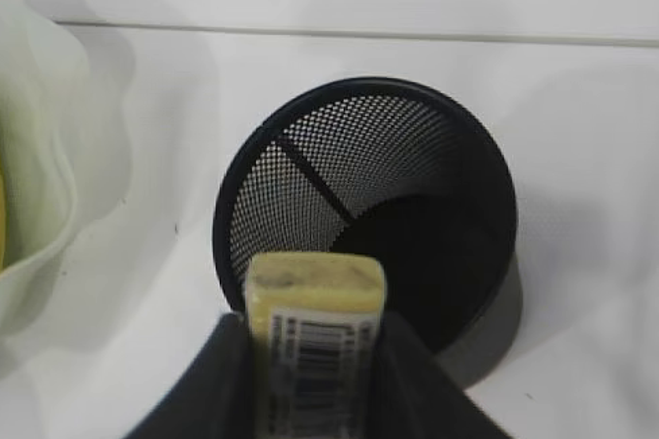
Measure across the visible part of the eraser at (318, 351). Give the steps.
Actual size ≈ 1.8 cm
Endpoints: (256, 351), (372, 351)
Apparent size = 372 − 256 = 116 px
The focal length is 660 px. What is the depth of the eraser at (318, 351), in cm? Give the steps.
Depth = focal length × actual size ÷ apparent size = 660 × 1.8 ÷ 116 = 10.2 cm
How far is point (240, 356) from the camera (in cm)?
9.9
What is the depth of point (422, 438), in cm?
7.8
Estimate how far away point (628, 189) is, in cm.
25.2
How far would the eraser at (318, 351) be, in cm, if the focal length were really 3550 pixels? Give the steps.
Depth = focal length × actual size ÷ apparent size = 3550 × 1.8 ÷ 116 = 55.1 cm
